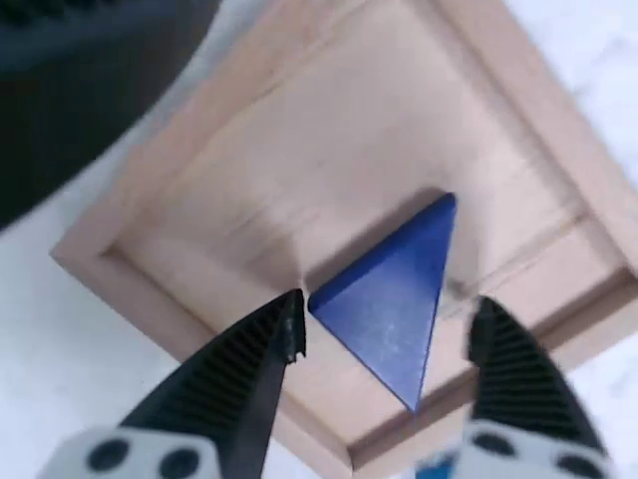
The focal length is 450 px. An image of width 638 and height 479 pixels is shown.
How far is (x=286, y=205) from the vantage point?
0.361ft

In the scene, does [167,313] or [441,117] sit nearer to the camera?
[441,117]

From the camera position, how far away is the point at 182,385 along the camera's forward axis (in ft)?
0.295

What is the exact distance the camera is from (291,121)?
10.1 centimetres

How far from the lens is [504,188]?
0.106m

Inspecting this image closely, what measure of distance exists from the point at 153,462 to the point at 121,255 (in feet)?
0.203

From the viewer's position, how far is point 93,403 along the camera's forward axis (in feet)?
0.467

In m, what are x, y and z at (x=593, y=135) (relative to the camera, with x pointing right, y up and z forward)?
(0.058, 0.023, 0.099)

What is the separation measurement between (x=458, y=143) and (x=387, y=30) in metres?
0.029

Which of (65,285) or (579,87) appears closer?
(579,87)

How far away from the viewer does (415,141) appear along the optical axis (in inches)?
4.03

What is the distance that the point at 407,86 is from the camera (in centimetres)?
9.7

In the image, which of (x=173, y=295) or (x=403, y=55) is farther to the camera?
(x=173, y=295)

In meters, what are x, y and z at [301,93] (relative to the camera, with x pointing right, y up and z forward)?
(-0.006, 0.032, 0.099)

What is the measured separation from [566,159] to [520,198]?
1.3 centimetres

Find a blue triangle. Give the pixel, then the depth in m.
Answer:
(394,310), 0.114 m

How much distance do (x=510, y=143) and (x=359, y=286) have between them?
0.048 m

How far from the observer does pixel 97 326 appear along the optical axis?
130mm
